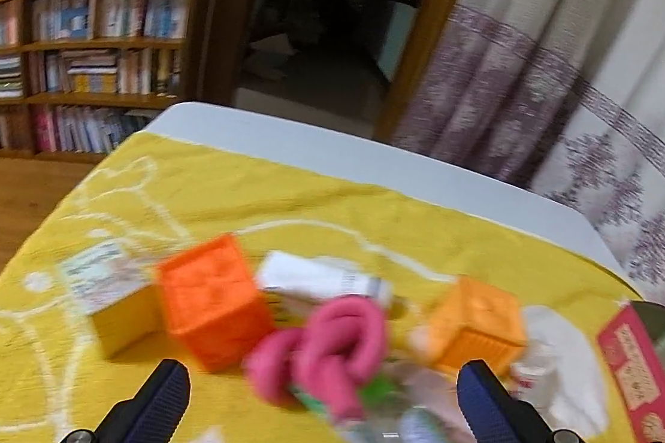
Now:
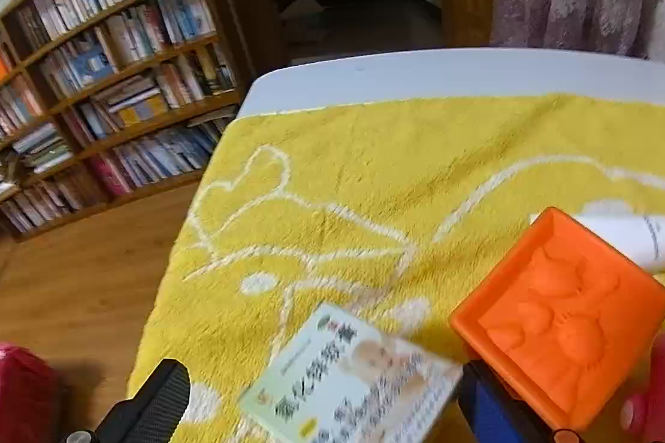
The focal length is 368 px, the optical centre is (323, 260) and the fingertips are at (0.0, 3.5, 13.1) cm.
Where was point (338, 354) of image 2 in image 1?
[103, 259]
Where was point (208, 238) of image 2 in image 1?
[83, 200]
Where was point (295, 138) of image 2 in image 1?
[167, 159]
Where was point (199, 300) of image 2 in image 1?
[62, 232]
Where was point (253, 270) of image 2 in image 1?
[98, 226]
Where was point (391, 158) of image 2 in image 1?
[214, 190]
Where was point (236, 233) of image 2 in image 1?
[100, 203]
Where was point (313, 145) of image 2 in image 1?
[174, 167]
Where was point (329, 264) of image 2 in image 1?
[137, 236]
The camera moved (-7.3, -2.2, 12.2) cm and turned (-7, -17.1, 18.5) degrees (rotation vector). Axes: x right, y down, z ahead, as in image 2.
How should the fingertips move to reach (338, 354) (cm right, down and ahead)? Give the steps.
Match in image 1: (103, 259)
Lens distortion: too large to triangulate
Depth by eye: about 10.5 cm
Right of the camera = (x - centre x) * depth / focal length = (338 - 323) * 10.5 / 368 = 0.4 cm
Down from the camera = (y - centre y) * depth / focal length = (354 - 260) * 10.5 / 368 = 2.7 cm
Offset = (right, down, depth) - fingertips = (0.4, 2.7, 10.5) - (0.0, 3.5, 13.1) = (0.4, -0.8, -2.6) cm
Between the fingers? maybe
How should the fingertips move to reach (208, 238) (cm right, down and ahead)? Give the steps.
Match in image 1: (83, 200)
Lens distortion: too large to triangulate
Depth by eye: about 21.6 cm
Right of the camera: about -7.0 cm
Down from the camera: about -1.3 cm
Offset = (right, down, depth) - fingertips = (-7.0, -1.3, 21.6) - (0.0, 3.5, 13.1) = (-7.0, -4.8, 8.5) cm
Between the fingers? no
